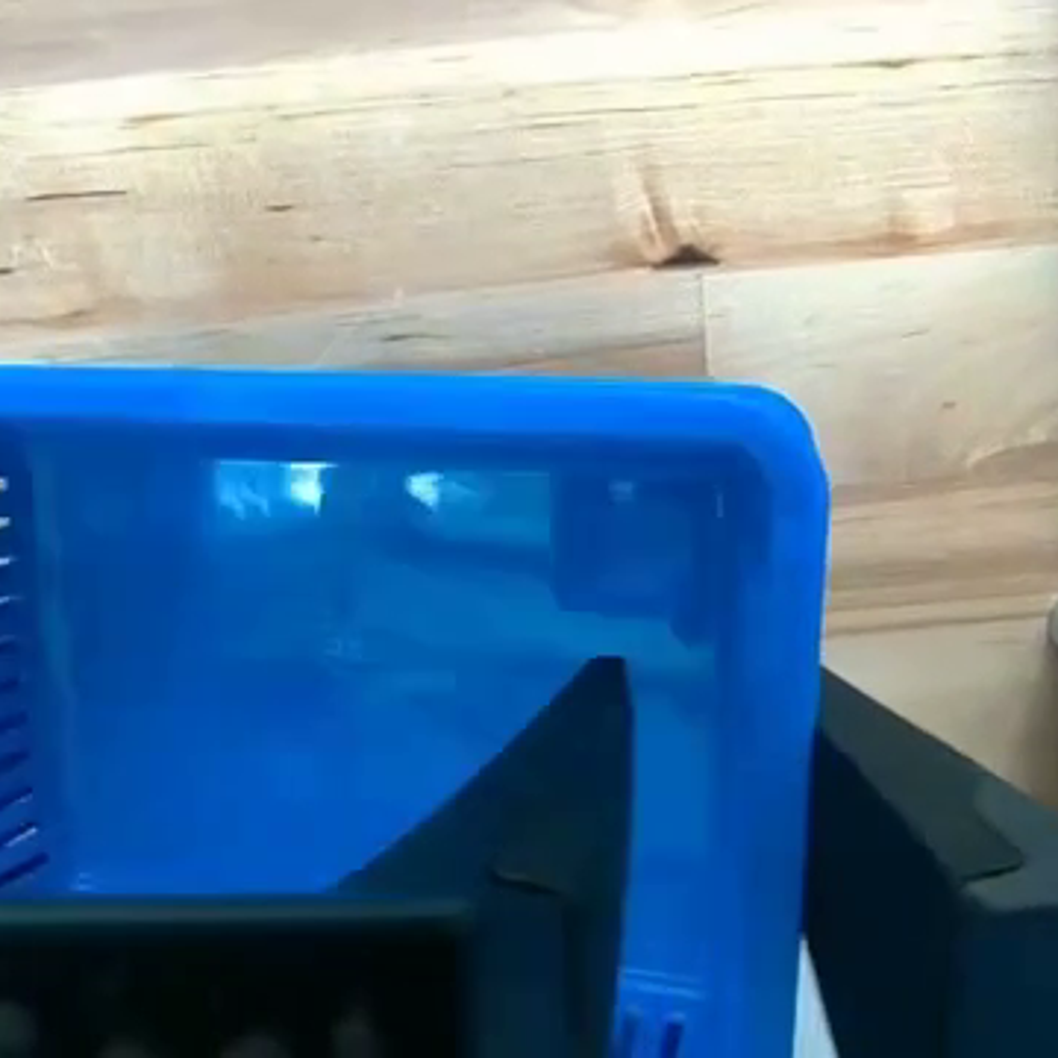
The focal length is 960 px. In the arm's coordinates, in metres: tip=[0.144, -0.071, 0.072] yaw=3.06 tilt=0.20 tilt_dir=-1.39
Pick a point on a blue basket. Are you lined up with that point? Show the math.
Blue basket: pixel (116, 627)
Going straight down, the gripper lands at: (683, 574)
Gap right in the image ≈ -0.109 m
Gap up in the image ≈ -0.013 m
Image right, in the arm's axes = (cos(yaw), sin(yaw)) = (cos(3.06), sin(3.06)) = (-0.997, 0.082)
Image up, in the arm's axes = (-sin(yaw), cos(yaw)) = (-0.082, -0.997)
Move = gap right · image right + gap up · image up = -0.109 · (-0.997, 0.082) + (-0.013) · (-0.082, -0.997) = (0.110, 0.004) m
Target = tip + move = (0.144, -0.071) + (0.110, 0.004) = (0.254, -0.067) m
Distance to move = √(0.110² + 0.004²) = 0.110 m
Lined up (within 0.02 m)? 0.110 ≥ 0.02, so no
